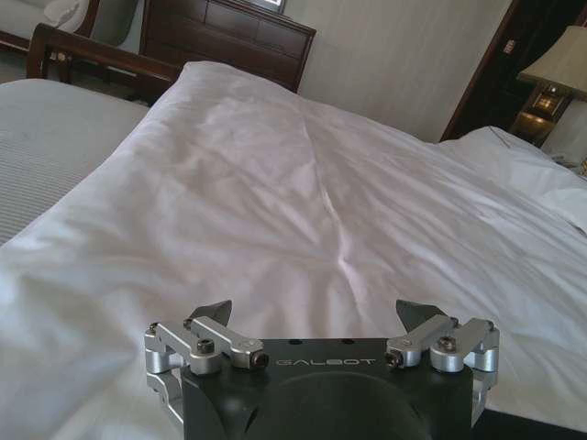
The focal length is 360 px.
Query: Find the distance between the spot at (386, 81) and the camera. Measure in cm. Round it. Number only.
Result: 325
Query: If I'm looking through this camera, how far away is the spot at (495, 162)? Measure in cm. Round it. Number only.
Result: 124
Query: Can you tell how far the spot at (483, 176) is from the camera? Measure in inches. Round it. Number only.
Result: 44
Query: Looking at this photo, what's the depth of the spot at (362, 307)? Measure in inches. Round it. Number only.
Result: 13
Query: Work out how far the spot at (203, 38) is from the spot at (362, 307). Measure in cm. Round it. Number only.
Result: 269
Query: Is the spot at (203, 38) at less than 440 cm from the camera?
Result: yep
